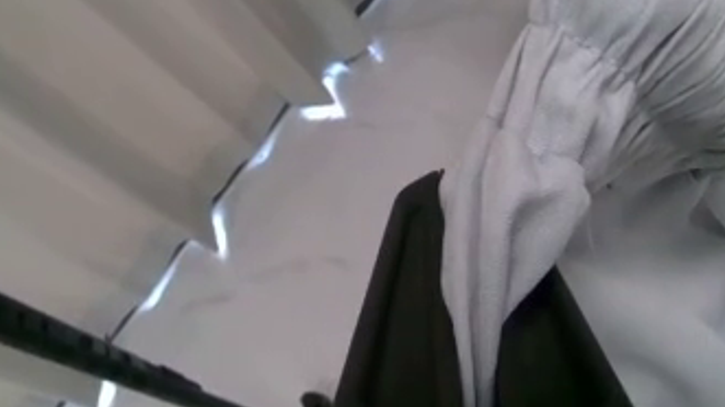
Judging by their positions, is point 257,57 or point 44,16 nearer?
point 44,16

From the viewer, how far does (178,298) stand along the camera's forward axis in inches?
60.91

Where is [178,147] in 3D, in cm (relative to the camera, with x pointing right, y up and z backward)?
(-37.7, 11.3, -149.2)

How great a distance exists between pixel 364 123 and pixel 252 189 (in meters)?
0.29

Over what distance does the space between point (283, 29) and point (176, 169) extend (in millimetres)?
368

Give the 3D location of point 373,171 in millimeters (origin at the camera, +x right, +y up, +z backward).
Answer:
(24, 62, -1468)

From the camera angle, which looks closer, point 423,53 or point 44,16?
point 44,16

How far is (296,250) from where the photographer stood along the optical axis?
1.46m

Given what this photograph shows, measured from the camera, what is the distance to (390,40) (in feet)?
5.35

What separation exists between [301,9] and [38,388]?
931 mm

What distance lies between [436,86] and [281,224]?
436 mm

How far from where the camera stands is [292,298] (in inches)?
55.42

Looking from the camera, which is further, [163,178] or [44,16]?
[163,178]

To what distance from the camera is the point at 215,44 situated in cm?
145.6

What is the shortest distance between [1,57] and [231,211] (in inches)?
22.37

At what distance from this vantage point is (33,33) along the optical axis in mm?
1205

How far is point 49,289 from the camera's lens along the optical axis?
1407mm

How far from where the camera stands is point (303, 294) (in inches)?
54.98

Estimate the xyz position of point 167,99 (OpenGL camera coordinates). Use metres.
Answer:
(-0.383, 0.203, -1.431)

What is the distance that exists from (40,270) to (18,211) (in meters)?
0.13

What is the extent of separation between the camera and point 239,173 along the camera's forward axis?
1.62m
